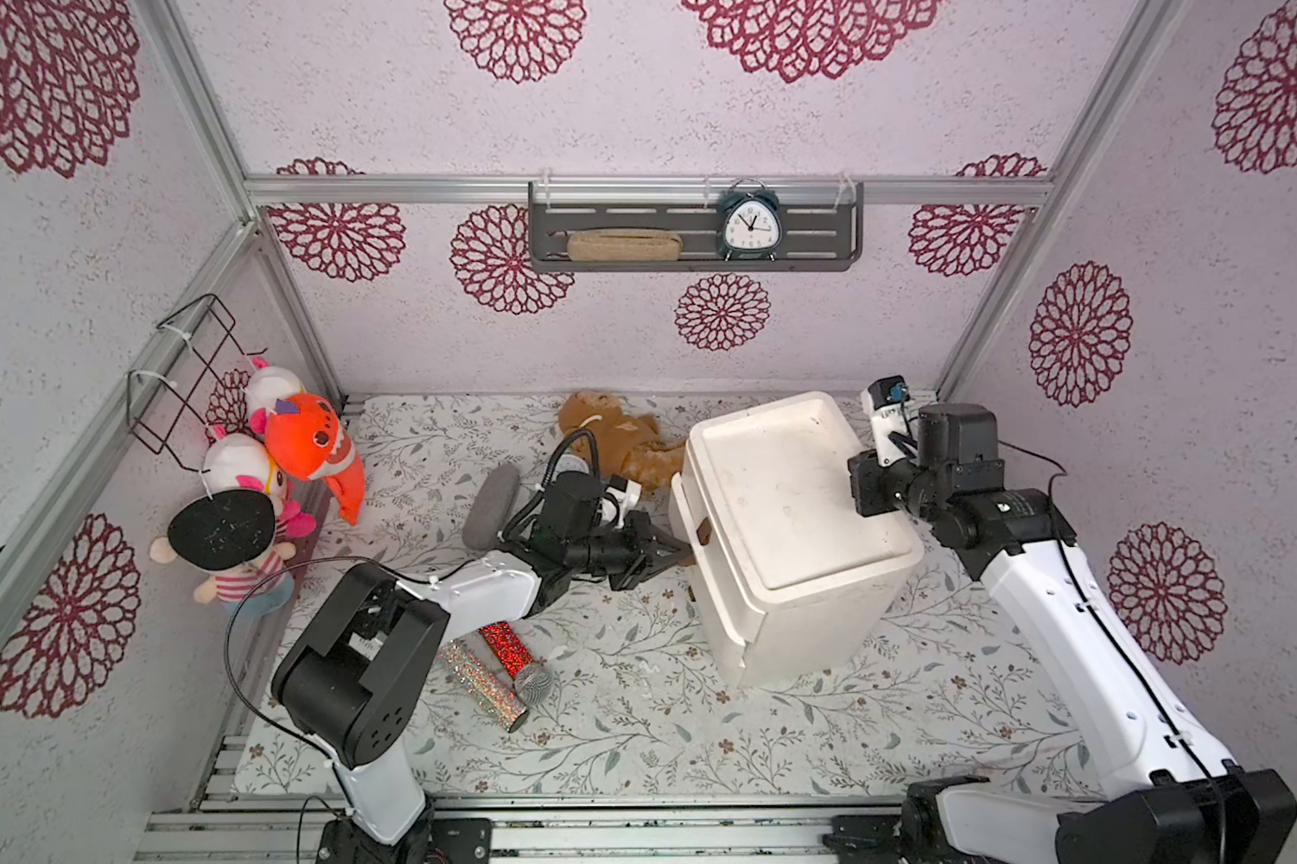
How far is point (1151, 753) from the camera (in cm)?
40.7
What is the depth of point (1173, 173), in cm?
77.7
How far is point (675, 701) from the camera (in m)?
0.874
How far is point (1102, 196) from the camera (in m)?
0.900
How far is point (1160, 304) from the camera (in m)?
0.796
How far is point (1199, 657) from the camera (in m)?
0.751
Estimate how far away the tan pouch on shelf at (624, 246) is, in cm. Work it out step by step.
Edge pixels: (565, 246), (683, 246)
Actual size ≈ 16.6 cm
Size in the image = 683 - 565 = 118 px
Focal length ≈ 640 px
Depth = focal length · actual size / size in the image = 640 · 16.6 / 118 = 90.0 cm
